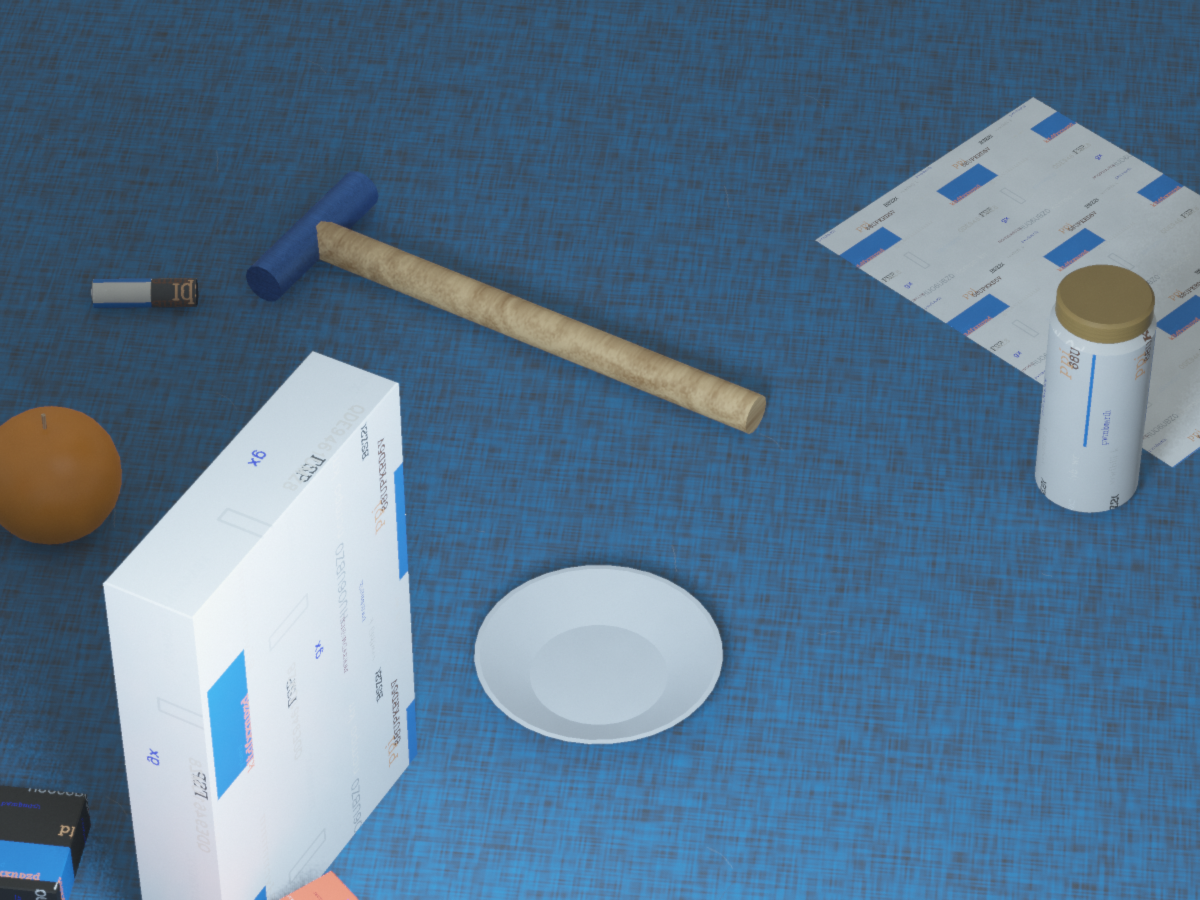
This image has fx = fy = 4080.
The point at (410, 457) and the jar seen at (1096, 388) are 0.4 metres apart.
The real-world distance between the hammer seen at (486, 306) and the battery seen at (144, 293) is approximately 0.2 metres.
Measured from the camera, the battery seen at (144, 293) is 2.6 metres away.
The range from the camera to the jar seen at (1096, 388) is 2.4 metres.
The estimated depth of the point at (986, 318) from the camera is 2.6 metres.
